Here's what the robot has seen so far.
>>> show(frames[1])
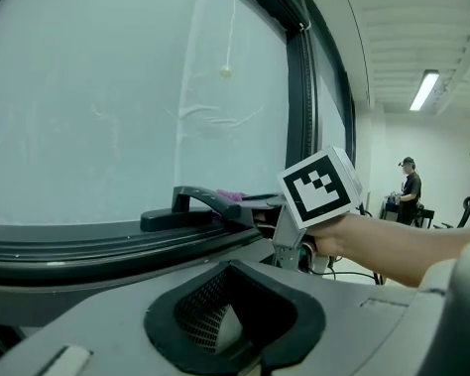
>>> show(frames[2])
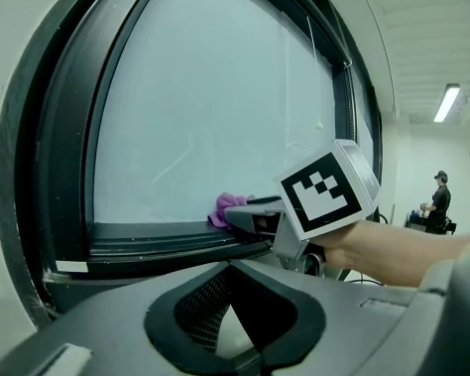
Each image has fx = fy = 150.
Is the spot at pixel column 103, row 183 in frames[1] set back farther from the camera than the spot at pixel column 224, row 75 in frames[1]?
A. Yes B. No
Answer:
B. No
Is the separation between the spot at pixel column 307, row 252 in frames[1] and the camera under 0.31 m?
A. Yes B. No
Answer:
A. Yes
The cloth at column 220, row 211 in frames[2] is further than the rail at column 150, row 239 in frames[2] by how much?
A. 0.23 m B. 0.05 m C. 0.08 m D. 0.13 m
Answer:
C. 0.08 m
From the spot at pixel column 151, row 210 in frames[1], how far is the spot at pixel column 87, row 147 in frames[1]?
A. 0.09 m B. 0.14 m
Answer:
B. 0.14 m
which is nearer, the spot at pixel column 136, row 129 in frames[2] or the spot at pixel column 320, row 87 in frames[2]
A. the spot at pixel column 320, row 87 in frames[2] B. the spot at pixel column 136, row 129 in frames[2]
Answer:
B. the spot at pixel column 136, row 129 in frames[2]
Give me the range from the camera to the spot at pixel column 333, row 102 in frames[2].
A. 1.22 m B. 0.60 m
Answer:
B. 0.60 m
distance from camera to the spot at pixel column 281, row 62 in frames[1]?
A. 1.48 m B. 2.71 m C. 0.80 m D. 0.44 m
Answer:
D. 0.44 m
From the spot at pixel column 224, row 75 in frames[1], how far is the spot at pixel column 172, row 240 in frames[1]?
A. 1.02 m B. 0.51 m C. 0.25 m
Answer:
C. 0.25 m
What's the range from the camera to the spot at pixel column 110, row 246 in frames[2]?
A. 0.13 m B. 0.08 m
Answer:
A. 0.13 m
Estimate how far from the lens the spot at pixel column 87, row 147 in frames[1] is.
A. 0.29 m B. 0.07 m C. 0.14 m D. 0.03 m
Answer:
C. 0.14 m
